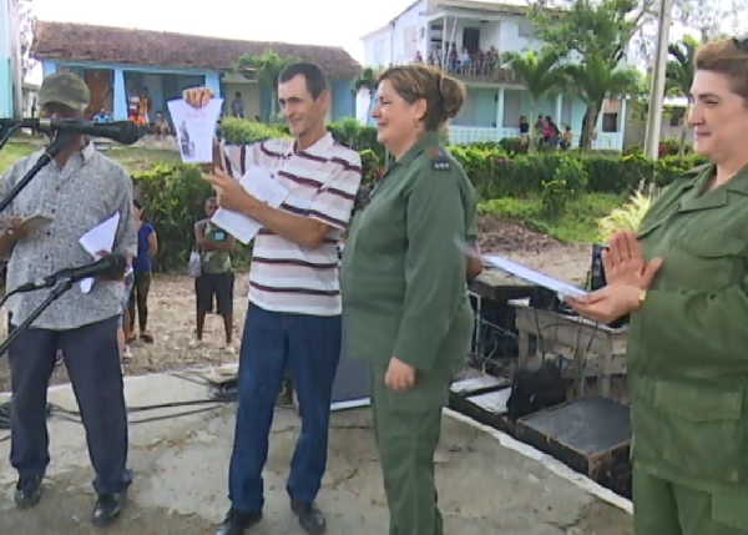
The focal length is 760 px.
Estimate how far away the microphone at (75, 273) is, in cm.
242.4
